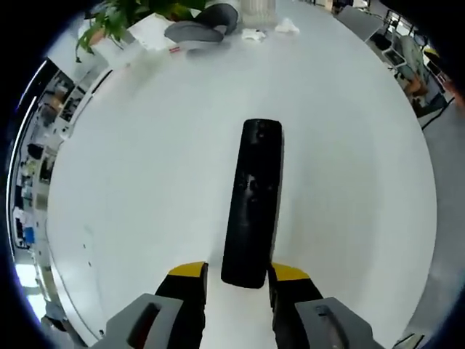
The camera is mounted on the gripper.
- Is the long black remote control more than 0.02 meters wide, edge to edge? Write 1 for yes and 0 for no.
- 1
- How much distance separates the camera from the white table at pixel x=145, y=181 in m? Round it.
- 0.16 meters
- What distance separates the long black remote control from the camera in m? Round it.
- 0.12 meters
